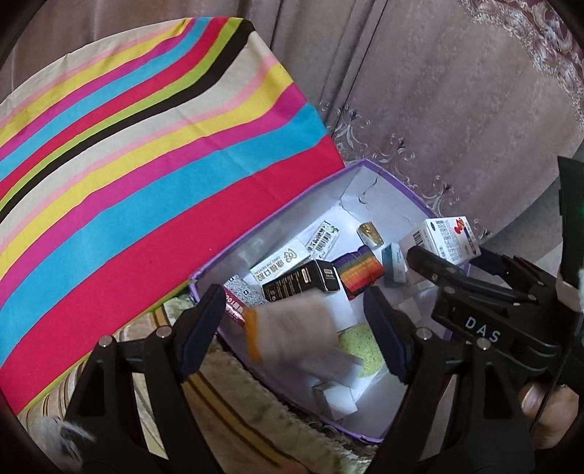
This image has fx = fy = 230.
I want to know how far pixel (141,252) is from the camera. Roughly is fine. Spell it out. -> eighteen centimetres
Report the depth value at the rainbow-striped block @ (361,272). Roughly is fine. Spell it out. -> thirty-one centimetres
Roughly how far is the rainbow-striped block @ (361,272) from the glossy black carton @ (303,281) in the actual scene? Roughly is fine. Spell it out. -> eleven centimetres
